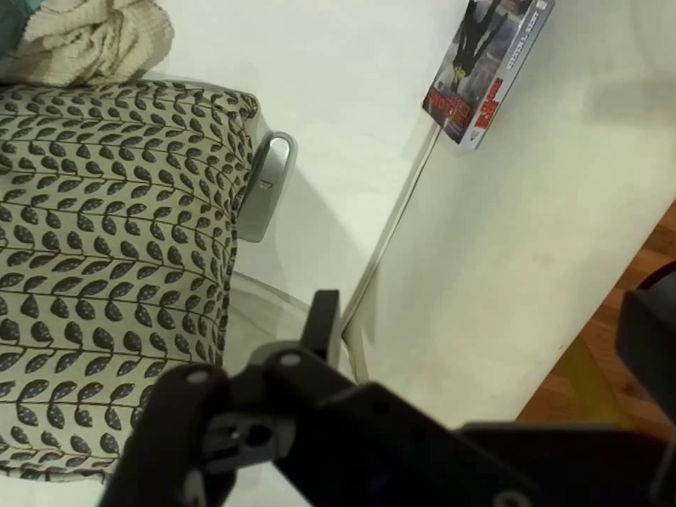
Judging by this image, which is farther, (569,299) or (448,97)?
(448,97)

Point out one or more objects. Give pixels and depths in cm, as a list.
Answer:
- leaf-patterned pillow (79, 274): 46.0 cm
- remote (265, 186): 70.4 cm

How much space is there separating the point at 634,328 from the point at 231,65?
600 mm

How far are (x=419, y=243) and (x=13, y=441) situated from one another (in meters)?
0.48

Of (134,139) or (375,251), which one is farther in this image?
(375,251)

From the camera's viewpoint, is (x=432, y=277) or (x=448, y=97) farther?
(x=432, y=277)

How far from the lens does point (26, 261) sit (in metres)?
0.45

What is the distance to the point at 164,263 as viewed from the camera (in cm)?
49.9

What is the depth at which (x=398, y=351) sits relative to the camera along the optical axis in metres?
0.71

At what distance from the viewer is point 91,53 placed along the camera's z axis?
1.976 ft

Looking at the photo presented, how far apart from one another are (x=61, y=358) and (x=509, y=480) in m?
0.44

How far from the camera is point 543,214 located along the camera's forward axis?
0.54 metres

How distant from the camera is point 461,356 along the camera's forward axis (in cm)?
63.1

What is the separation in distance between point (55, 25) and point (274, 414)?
61.1 cm

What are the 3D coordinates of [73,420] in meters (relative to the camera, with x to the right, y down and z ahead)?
(-0.208, 0.132, 0.427)

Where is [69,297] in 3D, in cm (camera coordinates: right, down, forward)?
(-22.2, 3.7, 44.9)

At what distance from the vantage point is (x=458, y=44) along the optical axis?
608 mm

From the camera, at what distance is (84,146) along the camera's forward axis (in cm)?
53.5
